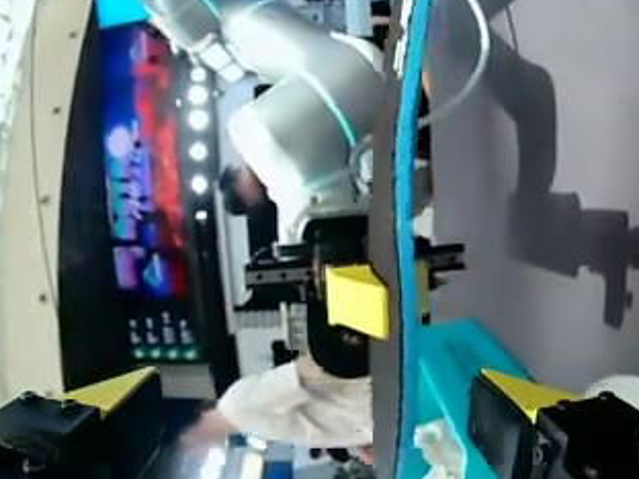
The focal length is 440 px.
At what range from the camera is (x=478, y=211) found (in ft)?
2.370

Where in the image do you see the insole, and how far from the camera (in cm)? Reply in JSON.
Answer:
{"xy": [404, 183], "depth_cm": 13.2}

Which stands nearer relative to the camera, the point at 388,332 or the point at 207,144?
the point at 388,332

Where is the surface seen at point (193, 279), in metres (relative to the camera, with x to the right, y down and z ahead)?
(-1.888, 0.613, 6.316)

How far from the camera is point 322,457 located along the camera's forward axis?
542.3 centimetres

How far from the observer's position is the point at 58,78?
4.799m

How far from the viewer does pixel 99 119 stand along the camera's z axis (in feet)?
18.771

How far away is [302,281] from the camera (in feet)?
0.853

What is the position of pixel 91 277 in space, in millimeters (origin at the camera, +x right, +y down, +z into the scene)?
(-3288, 586, 5636)

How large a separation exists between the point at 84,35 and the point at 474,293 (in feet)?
20.692

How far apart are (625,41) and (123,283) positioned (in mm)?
6802

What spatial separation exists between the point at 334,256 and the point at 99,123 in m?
6.613

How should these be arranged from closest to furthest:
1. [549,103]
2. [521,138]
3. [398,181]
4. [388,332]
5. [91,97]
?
[398,181], [388,332], [549,103], [521,138], [91,97]

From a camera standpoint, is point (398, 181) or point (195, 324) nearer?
point (398, 181)

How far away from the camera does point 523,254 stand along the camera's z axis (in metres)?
0.561

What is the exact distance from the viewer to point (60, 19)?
4743mm

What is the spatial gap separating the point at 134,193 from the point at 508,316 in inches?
246.02

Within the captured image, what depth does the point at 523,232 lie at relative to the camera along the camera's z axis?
0.557 meters
